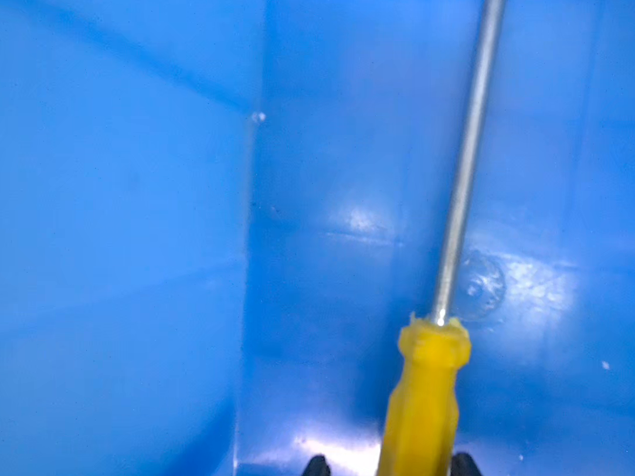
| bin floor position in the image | 585,336 |
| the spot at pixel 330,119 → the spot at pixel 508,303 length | 6.5 centimetres |
